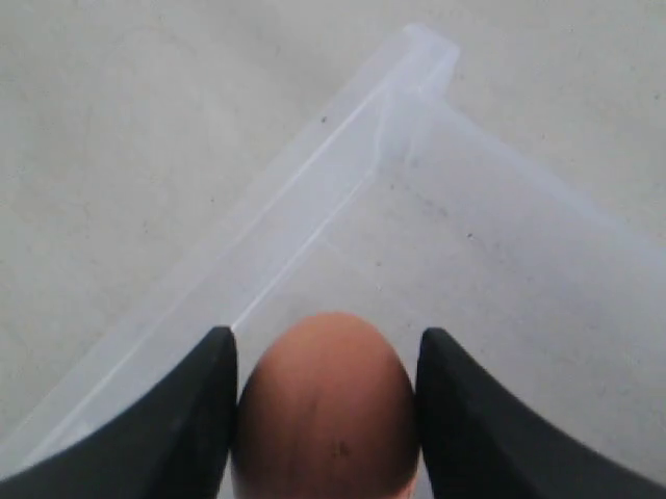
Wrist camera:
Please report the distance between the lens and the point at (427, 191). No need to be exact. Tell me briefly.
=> It's about 228 millimeters away.
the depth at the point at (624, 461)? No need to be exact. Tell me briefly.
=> It's 184 millimeters away.
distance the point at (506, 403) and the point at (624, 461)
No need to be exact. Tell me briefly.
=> Roughly 135 millimeters in a straight line.
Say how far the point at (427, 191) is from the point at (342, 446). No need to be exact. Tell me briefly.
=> It's about 149 millimeters.
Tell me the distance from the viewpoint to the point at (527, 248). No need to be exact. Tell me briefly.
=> Somewhere near 217 millimeters.
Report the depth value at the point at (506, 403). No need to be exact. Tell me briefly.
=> Its depth is about 86 millimeters.
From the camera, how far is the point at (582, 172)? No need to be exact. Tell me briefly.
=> 231 millimeters or so.
